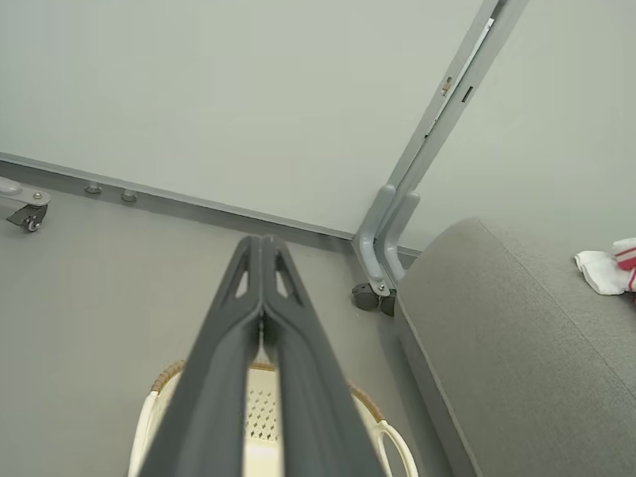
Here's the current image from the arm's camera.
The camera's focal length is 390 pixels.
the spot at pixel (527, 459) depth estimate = 19.6 inches
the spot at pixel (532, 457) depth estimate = 19.4 inches
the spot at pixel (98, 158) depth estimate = 30.7 inches
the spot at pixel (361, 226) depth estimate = 40.3 inches
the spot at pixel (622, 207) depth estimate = 45.2 inches
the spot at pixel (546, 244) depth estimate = 26.3 inches
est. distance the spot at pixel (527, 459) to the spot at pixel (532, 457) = 0.3 inches
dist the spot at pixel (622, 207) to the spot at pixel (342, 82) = 33.9 inches
